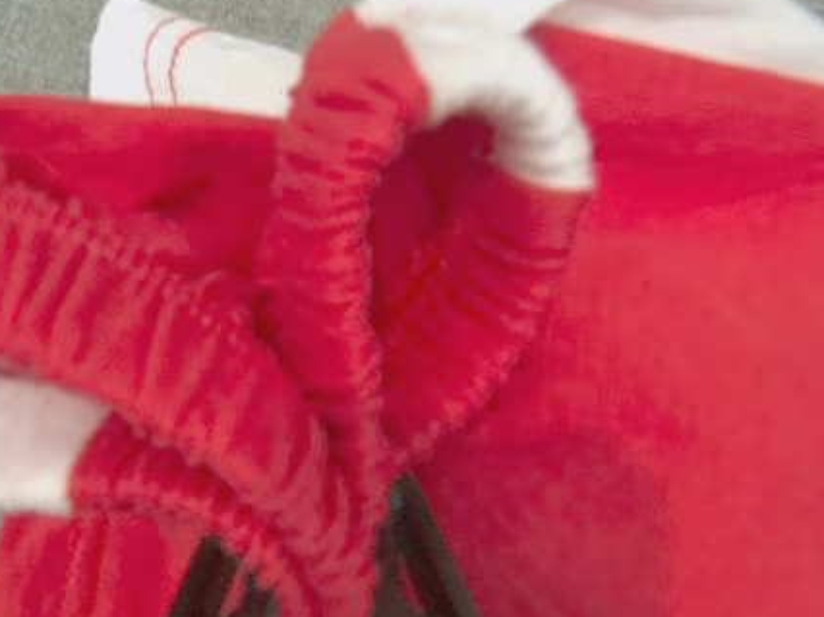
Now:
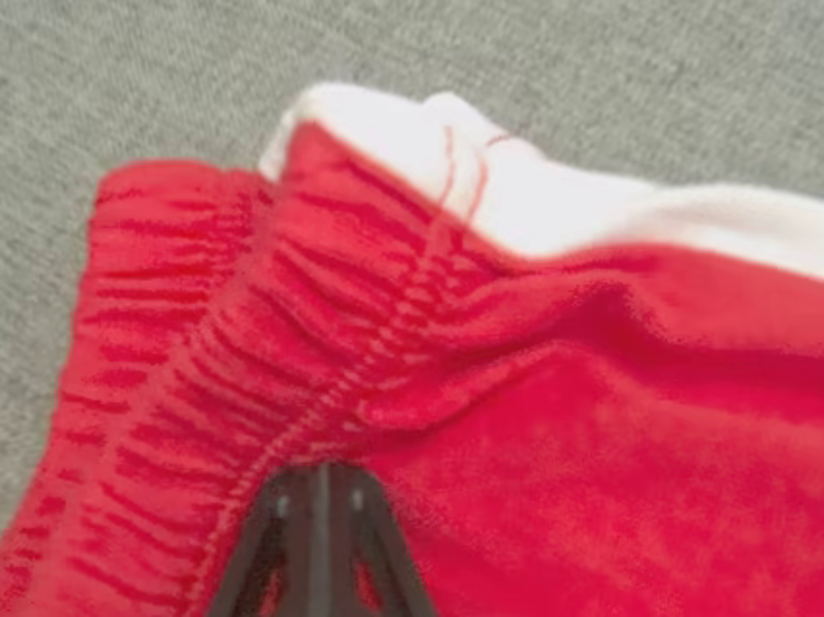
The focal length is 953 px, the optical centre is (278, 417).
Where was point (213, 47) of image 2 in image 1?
out of view
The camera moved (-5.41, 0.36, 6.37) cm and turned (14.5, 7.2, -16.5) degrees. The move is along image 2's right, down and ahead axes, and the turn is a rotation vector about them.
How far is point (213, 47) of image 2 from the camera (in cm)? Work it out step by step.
Same point in image 1: out of view, so can't triangulate
Depth ≈ 14.2 cm
